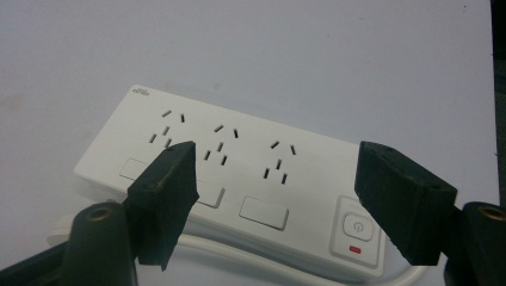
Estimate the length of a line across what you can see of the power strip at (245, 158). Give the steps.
Physical size ~ 8.6 cm
Endpoints: (225, 231), (257, 118)
Apparent size = sqrt((257 - 225)**2 + (231 - 118)**2) = 117 px
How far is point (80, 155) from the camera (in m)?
0.213
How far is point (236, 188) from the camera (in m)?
0.174
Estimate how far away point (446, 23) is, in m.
0.291
